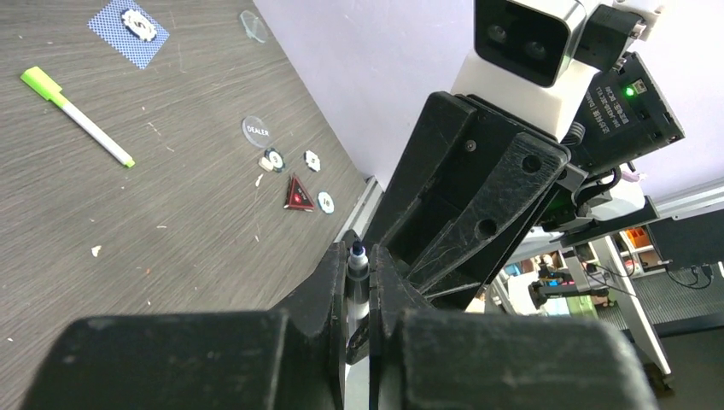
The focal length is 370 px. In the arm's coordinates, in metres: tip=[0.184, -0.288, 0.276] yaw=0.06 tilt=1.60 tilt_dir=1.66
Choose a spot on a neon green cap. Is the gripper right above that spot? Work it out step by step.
Neon green cap: pixel (36, 79)
Spot straight below the gripper: (68, 377)
Offset right in the image ~ -0.136 m
Offset up in the image ~ 0.202 m
Image right, in the arm's axes = (cos(yaw), sin(yaw)) = (cos(0.06), sin(0.06)) = (0.998, 0.060)
Image up, in the arm's axes = (-sin(yaw), cos(yaw)) = (-0.060, 0.998)
Move = offset right * image right + offset up * image up = -0.136 * (0.998, 0.060) + 0.202 * (-0.060, 0.998) = (-0.148, 0.193) m
New position = tip + move = (0.184, -0.288) + (-0.148, 0.193) = (0.036, -0.095) m
Length of the move = sqrt((-0.148)**2 + 0.193**2) = 0.243 m
Lined up (within 0.02 m)? 0.243 >= 0.02, so no
